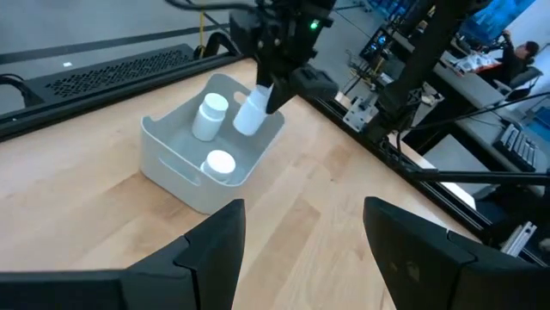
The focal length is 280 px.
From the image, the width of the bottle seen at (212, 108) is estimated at 37mm.
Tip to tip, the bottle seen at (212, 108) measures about 77mm.
